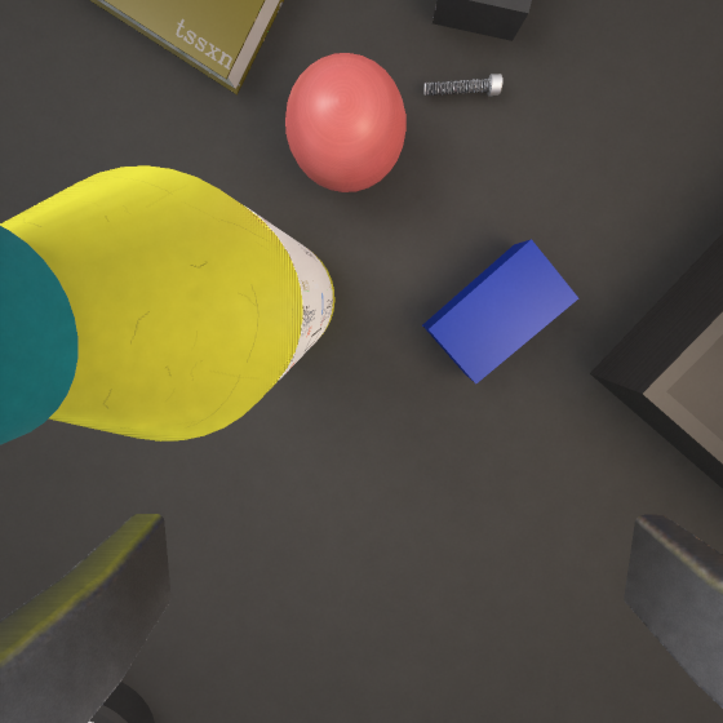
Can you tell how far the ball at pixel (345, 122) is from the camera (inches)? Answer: 6.5 inches
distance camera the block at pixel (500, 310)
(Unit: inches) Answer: 8.3 inches
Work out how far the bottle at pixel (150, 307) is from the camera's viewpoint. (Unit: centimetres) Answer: 6.6 centimetres
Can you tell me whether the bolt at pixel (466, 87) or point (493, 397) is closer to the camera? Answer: the bolt at pixel (466, 87)
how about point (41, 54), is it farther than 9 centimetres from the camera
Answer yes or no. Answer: yes
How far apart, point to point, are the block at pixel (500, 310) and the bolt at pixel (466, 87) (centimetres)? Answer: 11.6 centimetres
